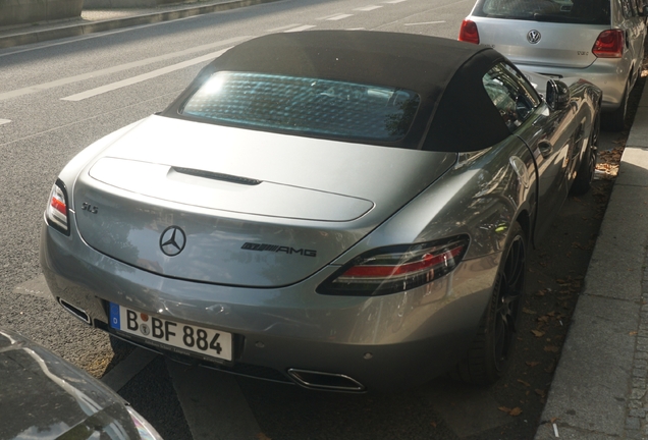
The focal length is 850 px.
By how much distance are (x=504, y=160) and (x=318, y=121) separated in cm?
87

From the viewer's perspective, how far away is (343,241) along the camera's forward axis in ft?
9.87

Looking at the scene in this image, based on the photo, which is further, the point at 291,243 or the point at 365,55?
the point at 365,55

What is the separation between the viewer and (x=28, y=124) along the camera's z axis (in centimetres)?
887

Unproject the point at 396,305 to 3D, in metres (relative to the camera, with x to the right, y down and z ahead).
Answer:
(0.26, 0.30, 3.01)

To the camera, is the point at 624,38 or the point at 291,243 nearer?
the point at 291,243

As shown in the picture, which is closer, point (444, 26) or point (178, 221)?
point (178, 221)

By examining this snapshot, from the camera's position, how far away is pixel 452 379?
12.3 ft

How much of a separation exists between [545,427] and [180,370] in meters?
1.58

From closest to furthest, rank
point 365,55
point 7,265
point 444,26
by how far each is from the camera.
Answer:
point 365,55
point 7,265
point 444,26

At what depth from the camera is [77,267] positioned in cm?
331

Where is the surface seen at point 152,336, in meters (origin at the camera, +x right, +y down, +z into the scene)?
(-0.64, 0.44, 3.21)

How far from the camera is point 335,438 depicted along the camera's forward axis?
11.1ft

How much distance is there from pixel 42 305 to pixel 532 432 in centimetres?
255

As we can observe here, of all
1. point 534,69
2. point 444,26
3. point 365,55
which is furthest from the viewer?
point 444,26

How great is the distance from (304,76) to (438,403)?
163 centimetres

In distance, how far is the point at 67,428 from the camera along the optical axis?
207cm

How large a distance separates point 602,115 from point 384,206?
642 centimetres

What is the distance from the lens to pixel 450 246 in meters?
3.18

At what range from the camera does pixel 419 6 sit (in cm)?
2231

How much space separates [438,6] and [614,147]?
48.3 ft

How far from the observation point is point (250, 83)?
13.4 ft

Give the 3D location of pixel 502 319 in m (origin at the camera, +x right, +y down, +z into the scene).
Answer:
(0.80, 0.44, 3.81)
